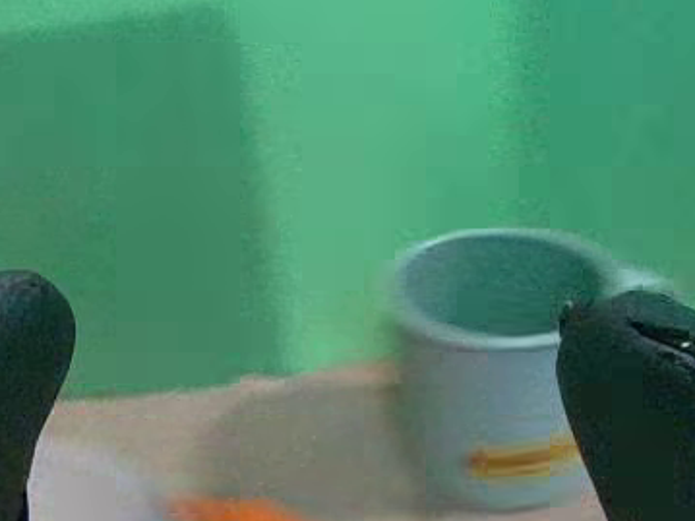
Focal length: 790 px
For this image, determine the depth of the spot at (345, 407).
36 cm

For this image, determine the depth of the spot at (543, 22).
32 cm

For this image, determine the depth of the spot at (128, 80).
31 cm

